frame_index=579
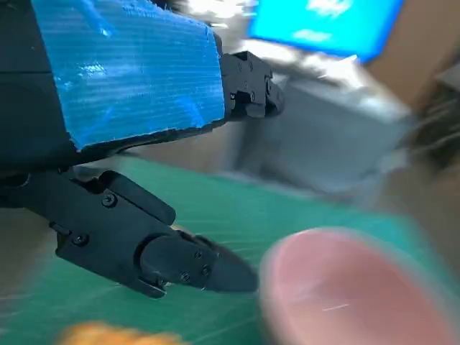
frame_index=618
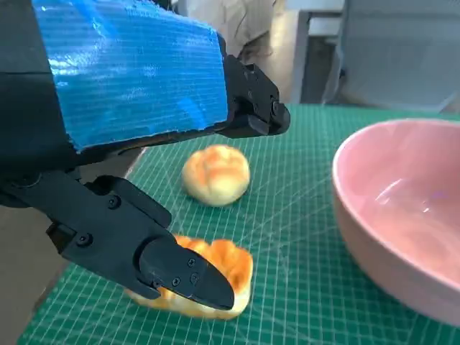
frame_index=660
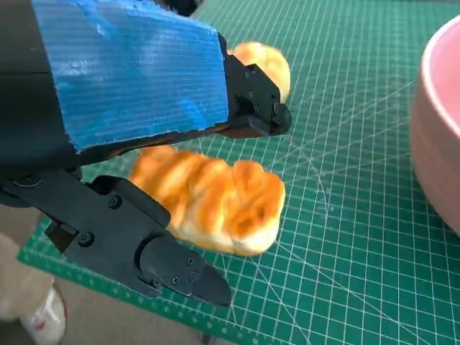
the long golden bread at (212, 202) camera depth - 0.168 m
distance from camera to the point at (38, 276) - 0.753 m
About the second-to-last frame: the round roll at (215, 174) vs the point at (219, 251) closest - the point at (219, 251)
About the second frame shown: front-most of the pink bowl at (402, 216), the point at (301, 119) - the pink bowl at (402, 216)
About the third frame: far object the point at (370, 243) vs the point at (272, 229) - the point at (370, 243)
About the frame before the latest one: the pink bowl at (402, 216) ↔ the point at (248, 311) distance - 0.183 m
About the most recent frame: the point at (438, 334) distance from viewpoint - 0.158 m
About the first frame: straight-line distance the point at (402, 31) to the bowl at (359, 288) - 4.029 m
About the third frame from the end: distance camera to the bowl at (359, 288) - 0.358 m
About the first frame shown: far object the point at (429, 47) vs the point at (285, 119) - the point at (429, 47)
